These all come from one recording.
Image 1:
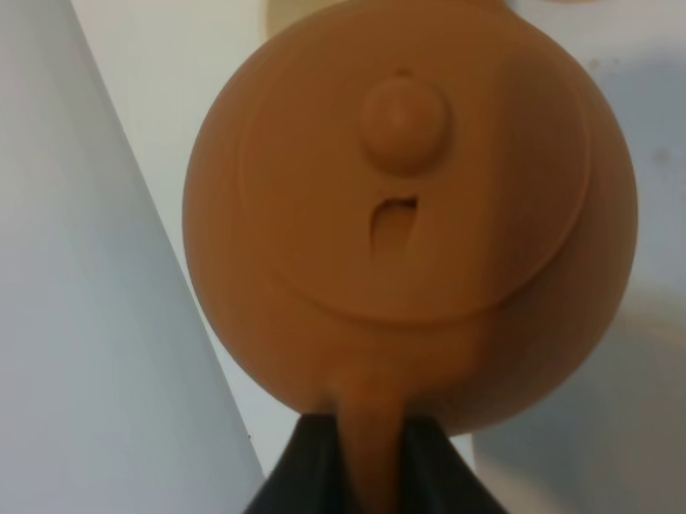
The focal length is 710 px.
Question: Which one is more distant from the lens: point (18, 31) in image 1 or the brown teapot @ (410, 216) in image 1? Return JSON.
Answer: {"value": "point (18, 31) in image 1"}

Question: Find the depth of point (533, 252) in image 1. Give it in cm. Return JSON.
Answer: {"value_cm": 10.4}

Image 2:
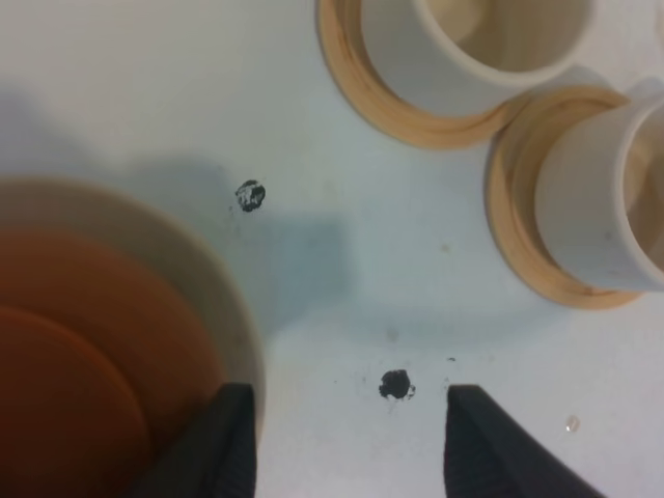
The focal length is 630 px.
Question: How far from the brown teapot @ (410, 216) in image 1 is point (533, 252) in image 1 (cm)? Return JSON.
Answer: {"value_cm": 1.9}

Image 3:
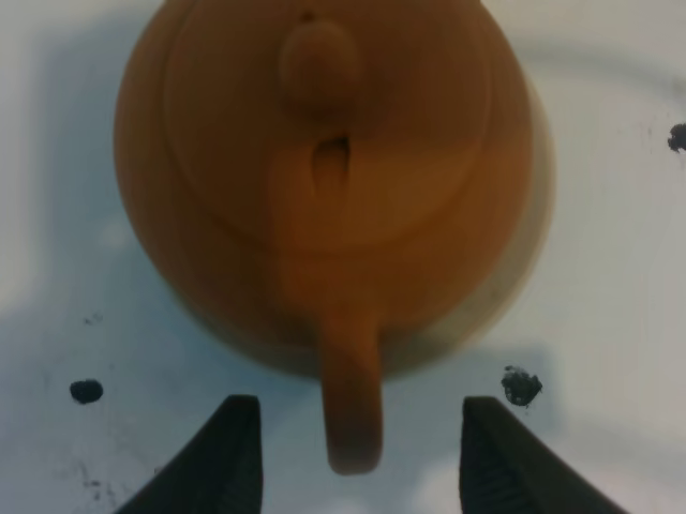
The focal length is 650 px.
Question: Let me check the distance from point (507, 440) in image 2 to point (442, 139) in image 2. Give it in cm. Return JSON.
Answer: {"value_cm": 12.1}

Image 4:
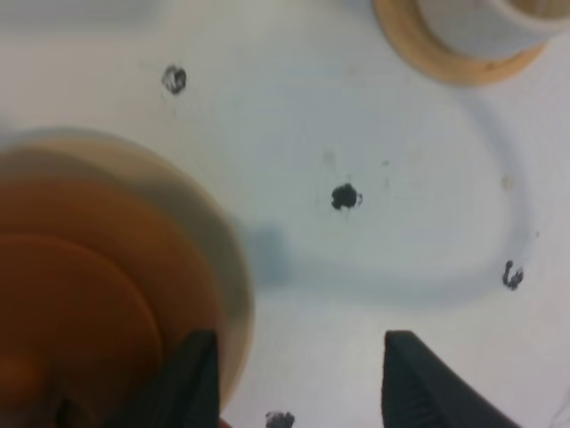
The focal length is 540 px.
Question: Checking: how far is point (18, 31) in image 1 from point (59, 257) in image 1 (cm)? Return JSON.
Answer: {"value_cm": 13.0}

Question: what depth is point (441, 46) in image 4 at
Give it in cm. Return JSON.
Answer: {"value_cm": 19.5}

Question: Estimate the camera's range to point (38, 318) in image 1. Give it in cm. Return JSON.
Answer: {"value_cm": 37.1}

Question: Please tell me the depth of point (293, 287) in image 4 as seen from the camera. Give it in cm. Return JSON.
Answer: {"value_cm": 19.2}

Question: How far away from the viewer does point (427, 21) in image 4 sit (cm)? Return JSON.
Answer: {"value_cm": 18.9}

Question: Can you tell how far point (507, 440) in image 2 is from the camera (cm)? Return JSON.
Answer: {"value_cm": 9.1}

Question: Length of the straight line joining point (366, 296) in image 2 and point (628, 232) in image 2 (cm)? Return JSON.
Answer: {"value_cm": 7.3}

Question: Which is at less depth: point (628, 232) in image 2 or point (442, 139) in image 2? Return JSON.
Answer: {"value": "point (628, 232) in image 2"}

